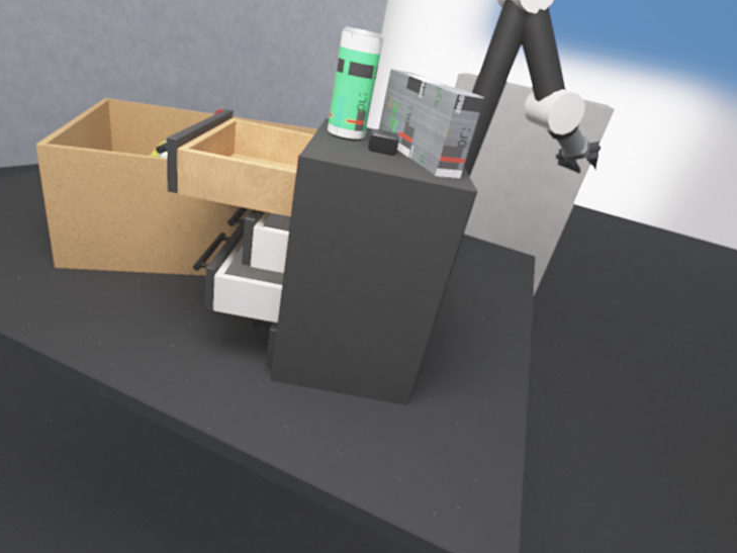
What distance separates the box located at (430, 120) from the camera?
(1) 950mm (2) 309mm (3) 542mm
3
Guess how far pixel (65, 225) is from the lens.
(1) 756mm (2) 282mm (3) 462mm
1
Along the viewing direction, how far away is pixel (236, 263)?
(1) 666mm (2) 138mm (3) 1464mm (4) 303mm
1
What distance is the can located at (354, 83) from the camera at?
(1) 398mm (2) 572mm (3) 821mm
2
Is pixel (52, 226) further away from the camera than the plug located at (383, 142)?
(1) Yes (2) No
1
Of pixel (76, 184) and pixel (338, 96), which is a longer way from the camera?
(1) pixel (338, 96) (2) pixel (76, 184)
2
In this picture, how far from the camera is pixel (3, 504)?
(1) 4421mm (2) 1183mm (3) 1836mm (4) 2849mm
2
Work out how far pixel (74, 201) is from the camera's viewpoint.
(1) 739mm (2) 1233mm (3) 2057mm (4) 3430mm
1
